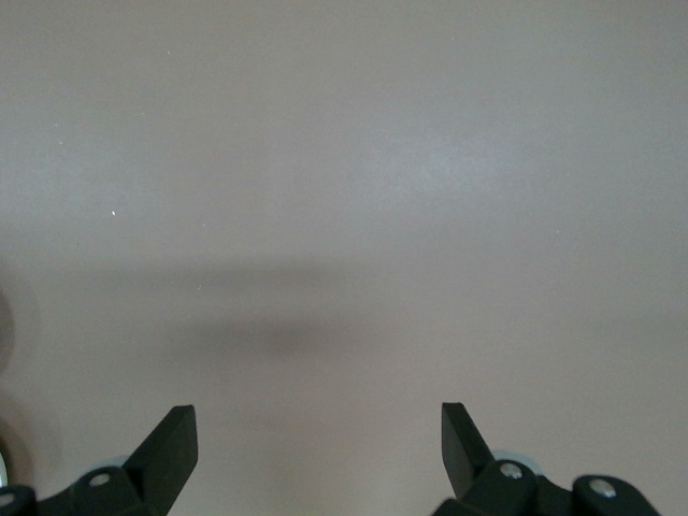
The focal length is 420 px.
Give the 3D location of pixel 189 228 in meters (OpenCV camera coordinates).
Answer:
(-0.200, -0.040, 0.528)

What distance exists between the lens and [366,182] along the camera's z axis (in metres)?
0.512

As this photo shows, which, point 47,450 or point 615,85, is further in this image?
point 47,450

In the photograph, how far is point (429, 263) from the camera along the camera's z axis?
0.522m

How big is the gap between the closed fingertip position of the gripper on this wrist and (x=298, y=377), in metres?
0.400

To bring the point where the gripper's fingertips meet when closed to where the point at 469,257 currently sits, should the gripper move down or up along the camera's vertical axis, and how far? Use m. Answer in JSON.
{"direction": "up", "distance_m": 0.063}

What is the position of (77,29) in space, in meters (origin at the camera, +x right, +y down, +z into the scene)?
(-0.328, -0.281, 0.503)

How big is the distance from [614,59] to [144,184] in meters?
0.587

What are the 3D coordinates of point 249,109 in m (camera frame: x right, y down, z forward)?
(-0.118, -0.184, 0.506)

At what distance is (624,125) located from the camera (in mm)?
491

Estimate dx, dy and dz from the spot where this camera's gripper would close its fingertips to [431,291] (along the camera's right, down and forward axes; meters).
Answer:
(0.118, -0.019, 0.363)

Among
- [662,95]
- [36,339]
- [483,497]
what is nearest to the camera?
[483,497]

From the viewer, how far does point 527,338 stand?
53.0cm

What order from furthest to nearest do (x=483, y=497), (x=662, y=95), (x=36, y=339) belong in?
(x=36, y=339) → (x=662, y=95) → (x=483, y=497)

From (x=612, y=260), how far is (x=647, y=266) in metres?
0.044

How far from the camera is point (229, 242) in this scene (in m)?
0.529

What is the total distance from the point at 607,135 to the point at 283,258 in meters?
0.421

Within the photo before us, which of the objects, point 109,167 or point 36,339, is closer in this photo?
point 109,167

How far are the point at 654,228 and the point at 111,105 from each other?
0.687 meters

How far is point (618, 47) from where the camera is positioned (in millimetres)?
480

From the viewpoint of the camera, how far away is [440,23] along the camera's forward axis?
0.485m

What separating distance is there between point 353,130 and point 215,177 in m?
0.181

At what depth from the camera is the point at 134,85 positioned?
0.508 meters

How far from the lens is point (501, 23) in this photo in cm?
48.2

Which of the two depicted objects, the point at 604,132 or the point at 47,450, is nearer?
the point at 604,132

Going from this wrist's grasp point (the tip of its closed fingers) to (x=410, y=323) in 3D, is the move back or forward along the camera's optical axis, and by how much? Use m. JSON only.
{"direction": "forward", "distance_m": 0.369}

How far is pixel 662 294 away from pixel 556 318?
0.438 feet
